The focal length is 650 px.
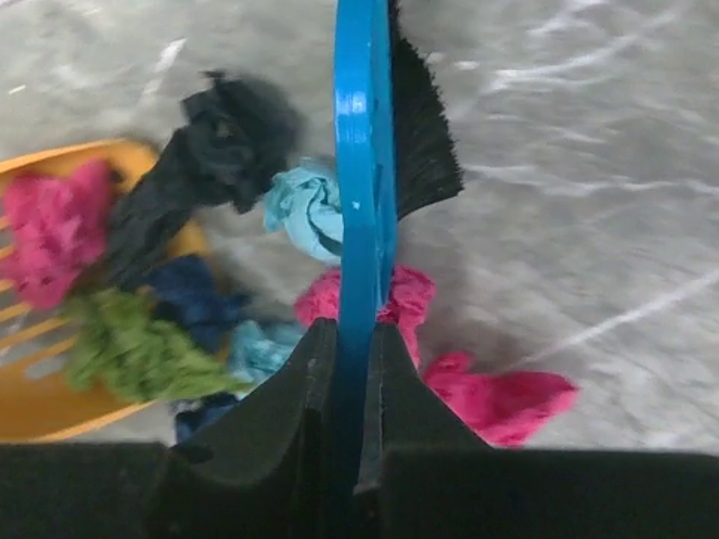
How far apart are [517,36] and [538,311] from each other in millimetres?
105

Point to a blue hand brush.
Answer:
[365,154]

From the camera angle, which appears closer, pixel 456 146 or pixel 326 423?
pixel 326 423

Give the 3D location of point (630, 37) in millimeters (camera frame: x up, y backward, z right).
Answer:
(72, -196, 85)

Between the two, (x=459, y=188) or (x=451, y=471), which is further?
(x=459, y=188)

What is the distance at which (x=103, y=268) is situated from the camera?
228 millimetres

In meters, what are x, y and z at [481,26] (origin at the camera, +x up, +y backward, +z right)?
(0.076, -0.198, 0.038)

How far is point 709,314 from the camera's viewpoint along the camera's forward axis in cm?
24.5

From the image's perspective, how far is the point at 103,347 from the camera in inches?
9.40

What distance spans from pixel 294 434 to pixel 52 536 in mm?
51

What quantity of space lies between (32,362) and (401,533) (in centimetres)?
25.2

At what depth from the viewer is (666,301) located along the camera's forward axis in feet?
0.798

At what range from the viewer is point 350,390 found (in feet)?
0.342

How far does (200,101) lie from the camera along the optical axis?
208 mm

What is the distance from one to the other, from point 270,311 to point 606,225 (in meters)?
0.132

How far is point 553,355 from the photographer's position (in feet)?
0.851

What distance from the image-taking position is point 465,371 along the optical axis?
0.843 feet

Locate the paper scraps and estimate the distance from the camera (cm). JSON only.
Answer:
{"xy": [186, 301], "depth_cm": 23.6}

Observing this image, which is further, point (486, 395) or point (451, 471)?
point (486, 395)
